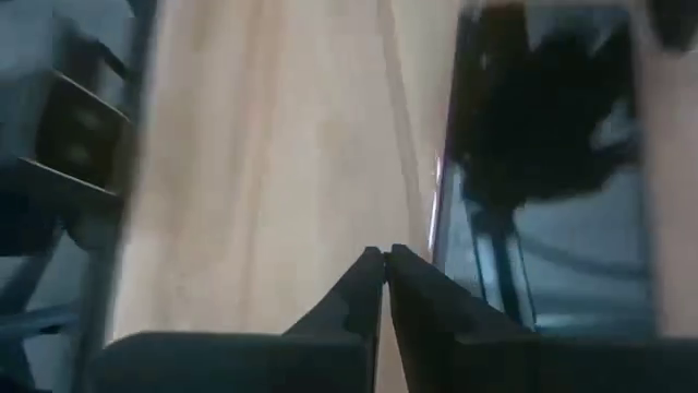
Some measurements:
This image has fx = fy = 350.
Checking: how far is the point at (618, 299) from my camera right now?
111mm.

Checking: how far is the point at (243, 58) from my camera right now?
177mm.

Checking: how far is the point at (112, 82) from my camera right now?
176mm.

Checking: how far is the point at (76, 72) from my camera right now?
156mm.

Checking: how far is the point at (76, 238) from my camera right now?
155mm.

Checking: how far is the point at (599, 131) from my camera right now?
129mm.

